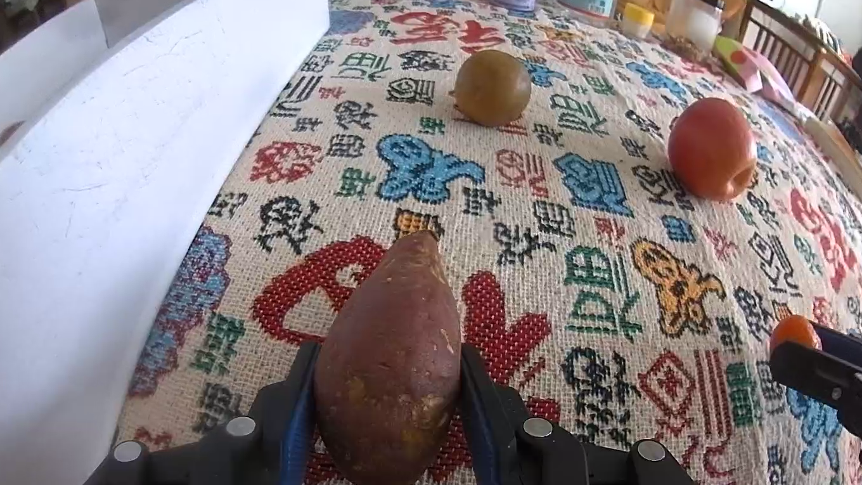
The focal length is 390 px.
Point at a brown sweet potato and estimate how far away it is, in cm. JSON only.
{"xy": [389, 362], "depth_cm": 9.3}
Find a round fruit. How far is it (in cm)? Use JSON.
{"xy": [491, 85], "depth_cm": 20.8}
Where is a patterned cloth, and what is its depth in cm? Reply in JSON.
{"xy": [629, 302], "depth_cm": 15.1}
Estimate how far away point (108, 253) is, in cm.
11.3
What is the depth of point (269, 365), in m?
0.136
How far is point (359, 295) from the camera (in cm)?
11.3
